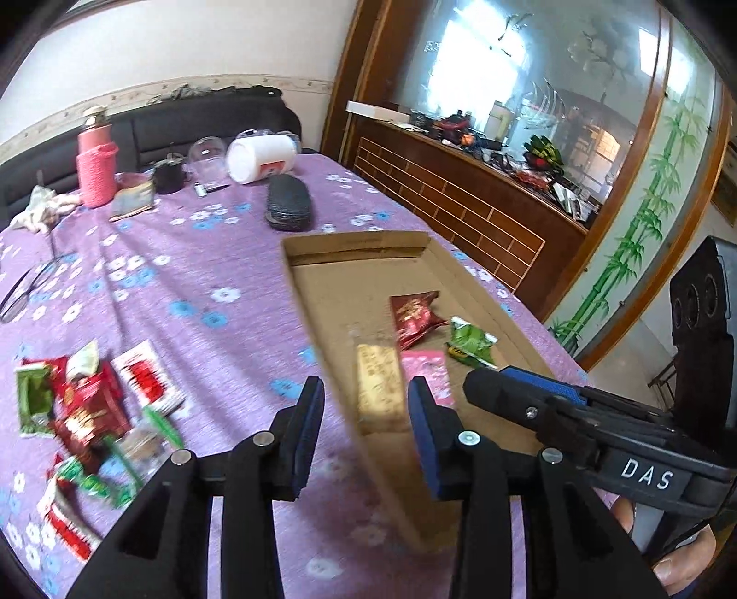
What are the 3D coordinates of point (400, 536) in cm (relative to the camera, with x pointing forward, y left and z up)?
(14.2, -2.2, -14.8)

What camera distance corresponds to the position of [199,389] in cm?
18.0

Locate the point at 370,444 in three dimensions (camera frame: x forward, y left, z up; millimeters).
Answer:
(187, -3, -96)

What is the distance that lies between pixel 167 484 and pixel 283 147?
0.524 m

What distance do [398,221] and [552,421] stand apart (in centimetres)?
39.2

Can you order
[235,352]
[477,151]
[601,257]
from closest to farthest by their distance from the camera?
[235,352]
[601,257]
[477,151]

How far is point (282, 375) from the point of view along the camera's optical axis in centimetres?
21.2

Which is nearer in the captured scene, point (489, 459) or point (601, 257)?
point (489, 459)

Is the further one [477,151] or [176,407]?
[477,151]

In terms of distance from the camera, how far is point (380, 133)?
1.098m

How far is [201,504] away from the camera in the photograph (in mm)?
54

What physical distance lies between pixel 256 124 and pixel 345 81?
55.9 cm

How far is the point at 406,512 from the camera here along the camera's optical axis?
15.4 cm

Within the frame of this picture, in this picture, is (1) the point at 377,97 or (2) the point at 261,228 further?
(1) the point at 377,97

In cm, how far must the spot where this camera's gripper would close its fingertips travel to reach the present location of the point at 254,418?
10.2

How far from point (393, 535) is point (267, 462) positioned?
5.27 inches

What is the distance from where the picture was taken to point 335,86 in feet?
4.055

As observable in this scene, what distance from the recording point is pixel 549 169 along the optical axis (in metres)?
0.707

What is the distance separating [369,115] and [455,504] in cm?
135.9

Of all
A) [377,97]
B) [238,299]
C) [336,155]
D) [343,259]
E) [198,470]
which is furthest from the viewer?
[336,155]

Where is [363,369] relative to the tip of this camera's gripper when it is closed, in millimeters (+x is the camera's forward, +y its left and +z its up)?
(92, 3, -12)

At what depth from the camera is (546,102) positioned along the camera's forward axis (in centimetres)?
64.7

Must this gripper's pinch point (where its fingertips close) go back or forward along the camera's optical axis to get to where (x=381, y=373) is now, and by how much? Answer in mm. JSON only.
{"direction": "forward", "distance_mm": 92}

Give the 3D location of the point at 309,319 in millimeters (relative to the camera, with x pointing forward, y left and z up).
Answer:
(259, 53, -9)

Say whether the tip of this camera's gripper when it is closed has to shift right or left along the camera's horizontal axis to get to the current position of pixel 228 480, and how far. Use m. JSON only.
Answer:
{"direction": "left", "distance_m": 0.035}

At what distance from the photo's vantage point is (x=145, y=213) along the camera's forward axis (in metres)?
0.320

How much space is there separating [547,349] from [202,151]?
637 millimetres
